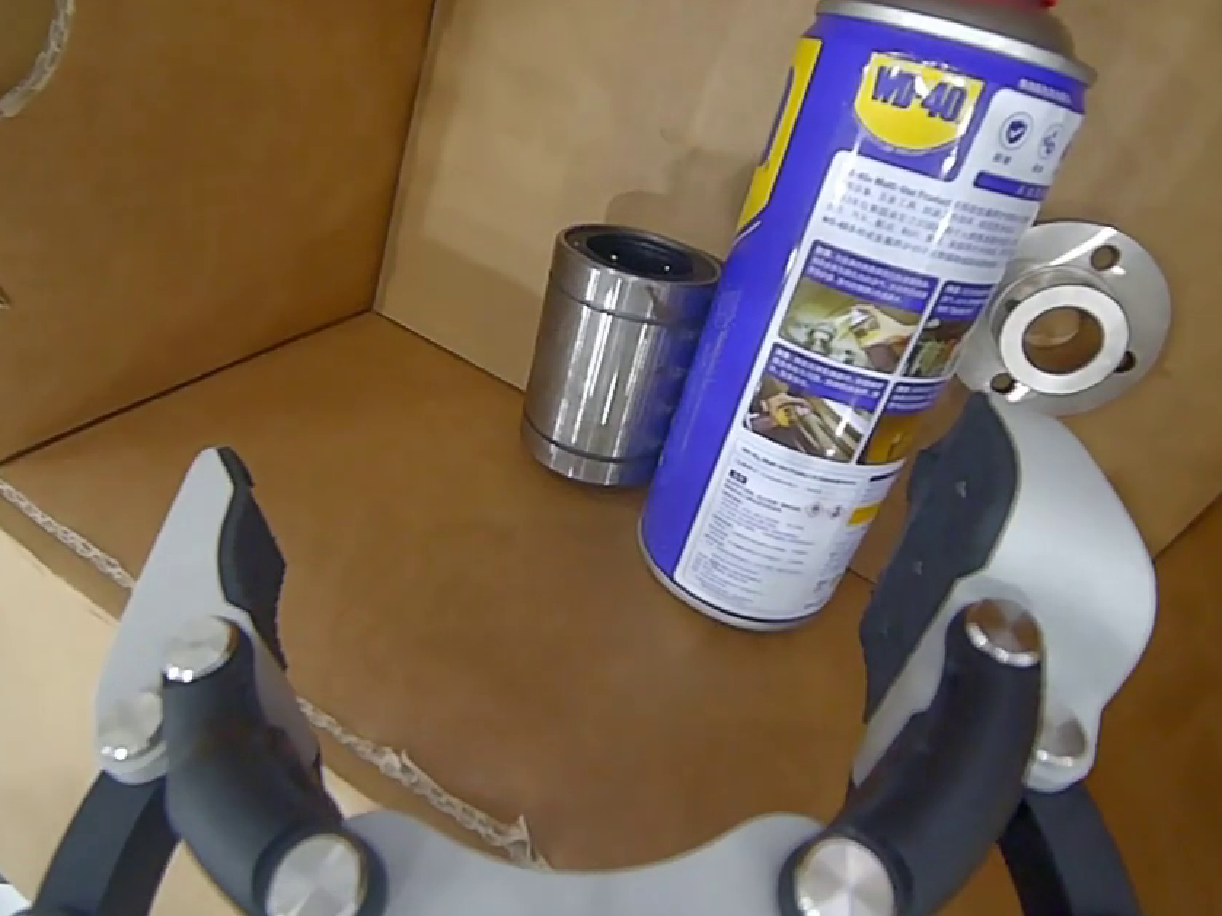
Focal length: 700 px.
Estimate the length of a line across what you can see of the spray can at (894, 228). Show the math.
Actual span ≈ 5.9 cm
Edge pixels: (758, 165), (999, 278)
Span in pixels = √((999 - 758)² + (278 - 165)²) = 266 px
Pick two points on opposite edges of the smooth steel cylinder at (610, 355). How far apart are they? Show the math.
Actual span ≈ 8.0 cm
Edge pixels: (578, 479), (644, 231)
Span in pixels = √((644 - 578)² + (479 - 231)²) = 257 px
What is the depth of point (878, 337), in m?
0.153
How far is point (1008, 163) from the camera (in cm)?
13.4
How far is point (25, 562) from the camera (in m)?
0.152
